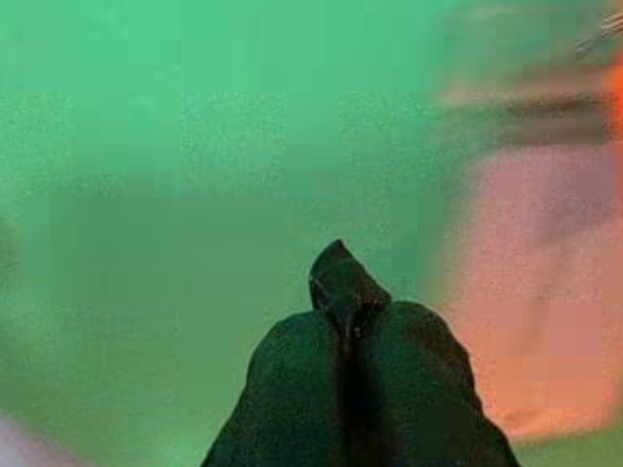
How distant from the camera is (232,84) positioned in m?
0.178

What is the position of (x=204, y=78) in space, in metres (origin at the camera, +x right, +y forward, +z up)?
(-0.029, 0.182, 0.042)

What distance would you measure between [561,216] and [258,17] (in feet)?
0.279

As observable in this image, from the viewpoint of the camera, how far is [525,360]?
167mm

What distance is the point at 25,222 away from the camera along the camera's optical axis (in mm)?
255

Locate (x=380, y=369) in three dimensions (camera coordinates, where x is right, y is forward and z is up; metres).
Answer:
(0.008, 0.075, -0.015)

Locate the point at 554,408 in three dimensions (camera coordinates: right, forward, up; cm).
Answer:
(6.2, 17.0, -4.5)

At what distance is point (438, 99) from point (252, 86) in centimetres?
5.1

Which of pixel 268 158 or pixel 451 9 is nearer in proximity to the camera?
pixel 451 9

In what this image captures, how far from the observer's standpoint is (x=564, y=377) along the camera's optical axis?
0.164 m

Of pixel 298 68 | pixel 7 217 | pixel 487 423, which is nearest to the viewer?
pixel 487 423

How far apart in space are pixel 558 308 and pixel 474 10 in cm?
6.9

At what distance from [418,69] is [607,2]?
4.0 cm

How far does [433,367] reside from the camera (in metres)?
0.075

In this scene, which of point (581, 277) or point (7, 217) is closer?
point (581, 277)

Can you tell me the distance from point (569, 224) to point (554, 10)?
4.4cm

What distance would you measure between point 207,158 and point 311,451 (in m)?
0.141

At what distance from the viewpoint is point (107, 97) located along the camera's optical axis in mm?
203

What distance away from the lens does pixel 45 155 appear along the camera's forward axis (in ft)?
0.755

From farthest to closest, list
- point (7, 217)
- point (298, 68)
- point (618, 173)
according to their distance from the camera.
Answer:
point (7, 217), point (298, 68), point (618, 173)

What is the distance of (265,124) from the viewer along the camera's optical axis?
179mm

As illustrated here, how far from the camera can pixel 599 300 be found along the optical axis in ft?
0.491
